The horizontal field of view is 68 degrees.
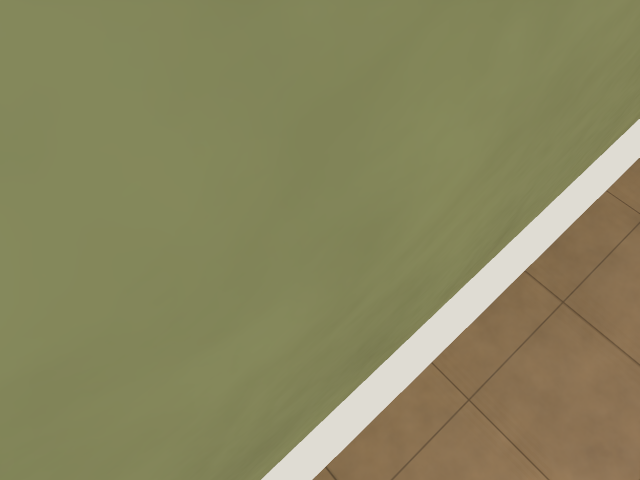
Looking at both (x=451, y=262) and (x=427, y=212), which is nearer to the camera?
(x=427, y=212)

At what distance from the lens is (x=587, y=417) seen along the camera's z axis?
137.6 cm

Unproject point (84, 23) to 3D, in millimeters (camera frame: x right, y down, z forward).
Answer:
(-89, -81, 177)

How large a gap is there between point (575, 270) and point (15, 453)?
162.8 centimetres

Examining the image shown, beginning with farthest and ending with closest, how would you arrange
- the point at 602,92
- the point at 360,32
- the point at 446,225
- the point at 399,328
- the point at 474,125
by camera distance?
the point at 399,328
the point at 602,92
the point at 446,225
the point at 474,125
the point at 360,32

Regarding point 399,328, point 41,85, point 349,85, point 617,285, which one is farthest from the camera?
point 617,285

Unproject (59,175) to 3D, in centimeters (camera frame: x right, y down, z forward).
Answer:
(-11.9, -2.9, 21.4)

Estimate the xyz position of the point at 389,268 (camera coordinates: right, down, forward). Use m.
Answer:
(0.109, 0.045, 0.738)

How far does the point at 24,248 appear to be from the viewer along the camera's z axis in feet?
0.750

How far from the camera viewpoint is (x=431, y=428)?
4.595ft

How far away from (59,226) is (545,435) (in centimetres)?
149.1

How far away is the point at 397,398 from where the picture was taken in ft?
4.743

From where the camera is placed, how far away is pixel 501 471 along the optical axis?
1.336 meters

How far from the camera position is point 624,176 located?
1.703 m

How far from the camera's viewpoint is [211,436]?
691 millimetres

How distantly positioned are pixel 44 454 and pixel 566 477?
1.395 meters

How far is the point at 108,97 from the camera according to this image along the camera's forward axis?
20.5 centimetres

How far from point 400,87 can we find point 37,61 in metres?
0.267

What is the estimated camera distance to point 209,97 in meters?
0.244

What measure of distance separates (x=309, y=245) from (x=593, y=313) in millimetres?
1384

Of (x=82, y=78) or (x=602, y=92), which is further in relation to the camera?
(x=602, y=92)

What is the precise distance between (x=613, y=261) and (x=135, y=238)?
1691mm

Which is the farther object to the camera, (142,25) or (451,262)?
(451,262)
